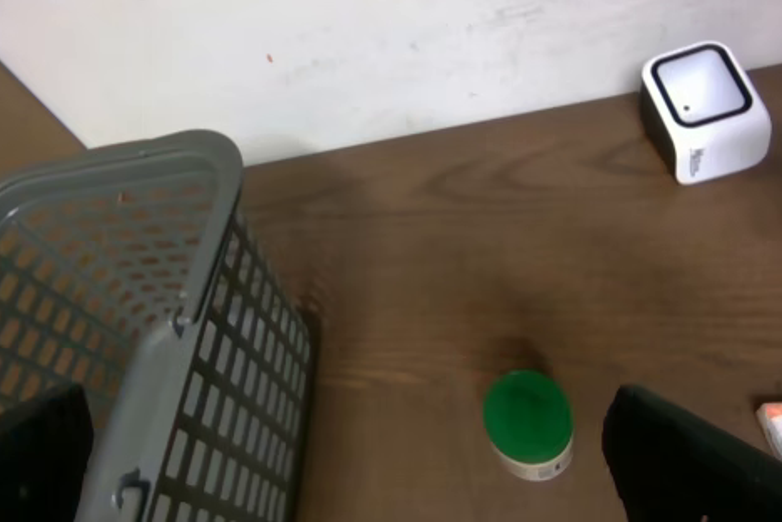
[request] What distance is the grey basket near column 96, row 281 from the camera at?
[reply] 57.8 cm
[request] Before I do anything, I need to know how wide the green-lidded jar near column 527, row 405 is.
[reply] 6.5 cm
[request] Find the distance between the green-lidded jar near column 527, row 405 and the camera.
[reply] 41.6 cm
[request] real length of the green-lidded jar near column 527, row 405?
[reply] 9.2 cm
[request] Determine the distance from the green-lidded jar near column 527, row 405 to the grey basket near column 96, row 281.
[reply] 44.3 cm
